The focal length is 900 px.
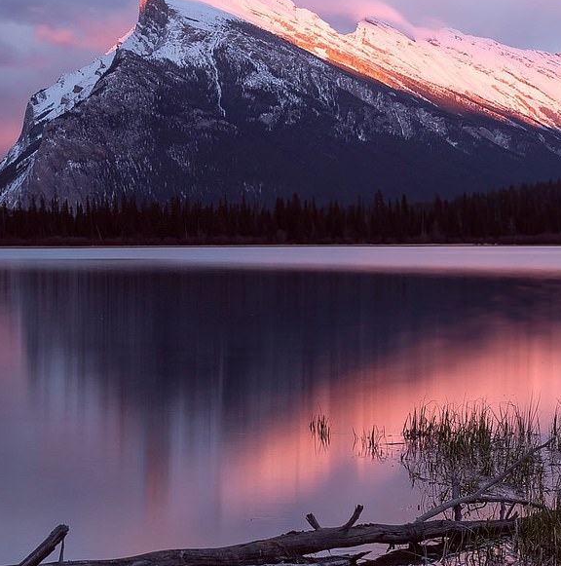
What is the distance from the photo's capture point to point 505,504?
12.9 meters

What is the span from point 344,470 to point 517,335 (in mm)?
22018

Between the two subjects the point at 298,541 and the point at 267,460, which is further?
the point at 267,460

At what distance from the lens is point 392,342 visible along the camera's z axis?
34.4 metres

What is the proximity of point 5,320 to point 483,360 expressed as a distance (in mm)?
24549

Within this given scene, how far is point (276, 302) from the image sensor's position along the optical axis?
52.4 metres

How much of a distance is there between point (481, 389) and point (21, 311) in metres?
30.8

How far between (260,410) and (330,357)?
9474 mm

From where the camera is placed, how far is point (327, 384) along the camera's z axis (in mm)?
25538

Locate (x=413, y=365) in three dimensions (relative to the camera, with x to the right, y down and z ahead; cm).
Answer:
(430, 268, 2879)

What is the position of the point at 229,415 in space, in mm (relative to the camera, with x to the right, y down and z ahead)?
(-1201, 3135, 21285)

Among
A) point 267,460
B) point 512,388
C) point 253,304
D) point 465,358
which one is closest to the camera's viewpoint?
point 267,460

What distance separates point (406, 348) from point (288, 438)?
15.0m

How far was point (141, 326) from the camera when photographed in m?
40.7

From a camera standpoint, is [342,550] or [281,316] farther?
[281,316]

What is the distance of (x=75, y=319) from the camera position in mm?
43647

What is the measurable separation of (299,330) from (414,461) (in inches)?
881

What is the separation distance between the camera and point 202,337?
36596 mm

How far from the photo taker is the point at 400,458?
16.6 m

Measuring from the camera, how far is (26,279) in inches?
2997

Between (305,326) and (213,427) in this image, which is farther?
(305,326)

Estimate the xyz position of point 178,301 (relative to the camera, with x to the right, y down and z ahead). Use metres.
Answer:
(-6.00, 1.11, 53.34)

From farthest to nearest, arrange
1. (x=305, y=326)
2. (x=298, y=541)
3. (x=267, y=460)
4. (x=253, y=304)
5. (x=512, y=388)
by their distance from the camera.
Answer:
(x=253, y=304) > (x=305, y=326) > (x=512, y=388) > (x=267, y=460) > (x=298, y=541)
